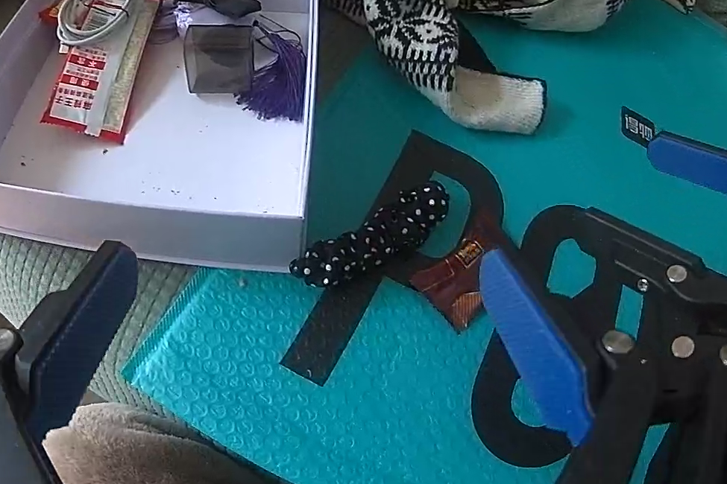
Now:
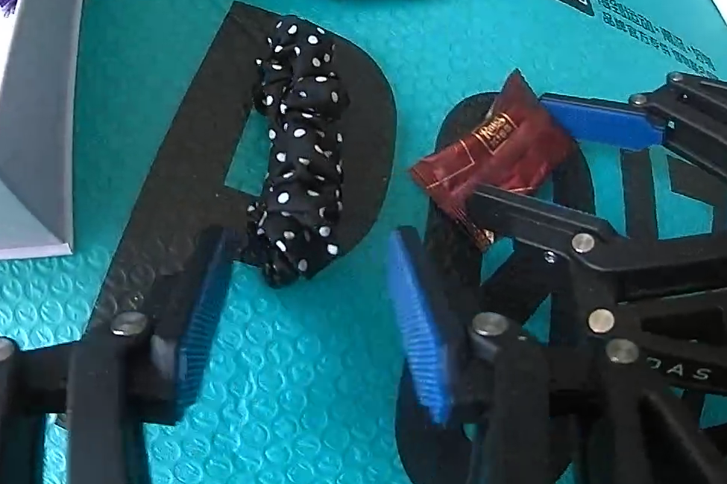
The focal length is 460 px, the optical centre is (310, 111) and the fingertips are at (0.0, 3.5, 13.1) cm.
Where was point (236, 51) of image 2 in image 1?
[414, 162]
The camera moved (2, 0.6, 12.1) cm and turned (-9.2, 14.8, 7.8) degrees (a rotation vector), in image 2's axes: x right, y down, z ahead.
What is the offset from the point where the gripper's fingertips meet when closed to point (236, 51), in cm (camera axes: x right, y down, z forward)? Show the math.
Match in image 1: (414, 162)
Lens distortion: too large to triangulate
Depth ≈ 18.2 cm
Right of the camera = (x - centre x) * depth / focal length = (236 - 310) * 18.2 / 460 = -2.9 cm
Down from the camera = (y - centre y) * depth / focal length = (51 - 111) * 18.2 / 460 = -2.4 cm
From the fingertips = (right, down, depth) - fingertips = (-2.9, -2.4, 18.2) - (0.0, 3.5, 13.1) = (-2.9, -5.9, 5.1) cm
Between the fingers? no
